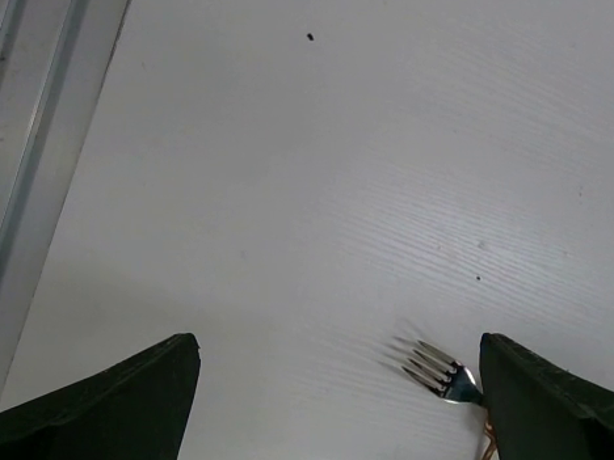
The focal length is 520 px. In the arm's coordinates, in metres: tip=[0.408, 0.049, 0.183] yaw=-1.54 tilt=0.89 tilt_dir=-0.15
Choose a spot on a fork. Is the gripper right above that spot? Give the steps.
Fork: pixel (437, 367)
Going straight down, the gripper lands at: (286, 311)
Gap right in the picture ≈ 0.098 m
Gap up in the picture ≈ -0.039 m
Picture right, in the arm's axes = (cos(yaw), sin(yaw)) = (cos(-1.54), sin(-1.54)) = (0.031, -1.000)
Picture up, in the arm's axes = (-sin(yaw), cos(yaw)) = (1.000, 0.031)
Move = gap right * picture right + gap up * picture up = 0.098 * (0.031, -1.000) + (-0.039) * (1.000, 0.031) = (-0.036, -0.099) m
Target = tip + move = (0.408, 0.049) + (-0.036, -0.099) = (0.372, -0.050) m
Distance to move = sqrt((-0.036)^2 + (-0.099)^2) = 0.105 m
Lined up (within 0.02 m)? 0.105 >= 0.02, so no
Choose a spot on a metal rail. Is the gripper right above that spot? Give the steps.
Metal rail: pixel (11, 164)
Going straight down, the gripper lands at: (286, 311)
Gap right in the picture ≈ -0.154 m
Gap up in the picture ≈ 0.087 m
Picture right, in the arm's axes = (cos(yaw), sin(yaw)) = (cos(-1.54), sin(-1.54)) = (0.031, -1.000)
Picture up, in the arm's axes = (-sin(yaw), cos(yaw)) = (1.000, 0.031)
Move = gap right * picture right + gap up * picture up = -0.154 * (0.031, -1.000) + 0.087 * (1.000, 0.031) = (0.082, 0.157) m
Target = tip + move = (0.408, 0.049) + (0.082, 0.157) = (0.490, 0.206) m
Distance to move = sqrt(0.082^2 + 0.157^2) = 0.177 m
Lined up (within 0.02 m)? 0.177 >= 0.02, so no
